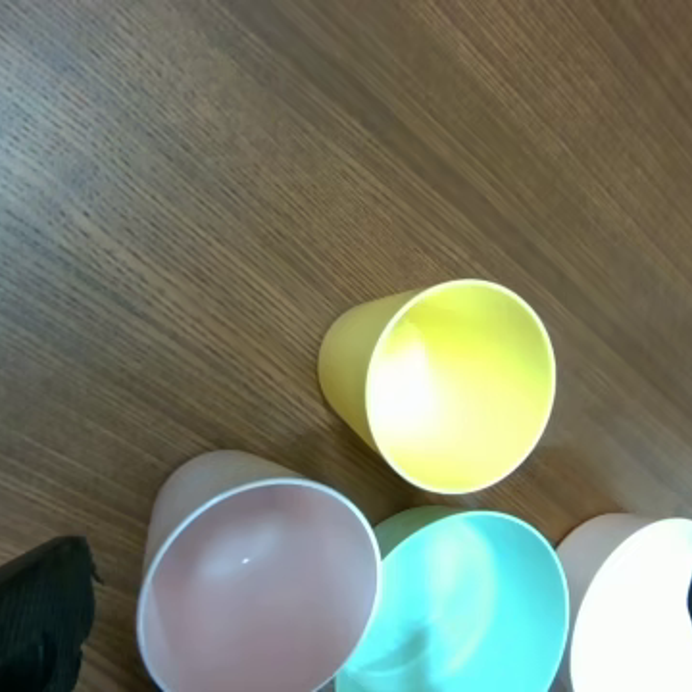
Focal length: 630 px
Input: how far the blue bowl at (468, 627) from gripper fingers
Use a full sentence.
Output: The blue bowl sits 26.1 centimetres from the gripper's fingertips.
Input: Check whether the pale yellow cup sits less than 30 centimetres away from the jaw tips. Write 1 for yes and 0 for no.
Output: 1
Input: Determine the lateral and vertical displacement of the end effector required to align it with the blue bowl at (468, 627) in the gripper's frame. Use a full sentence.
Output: In gripper coordinates, pointing the fingers straight at the blue bowl at (468, 627) calls for a shift of 3.9 centimetres to the right and 20.4 centimetres down.
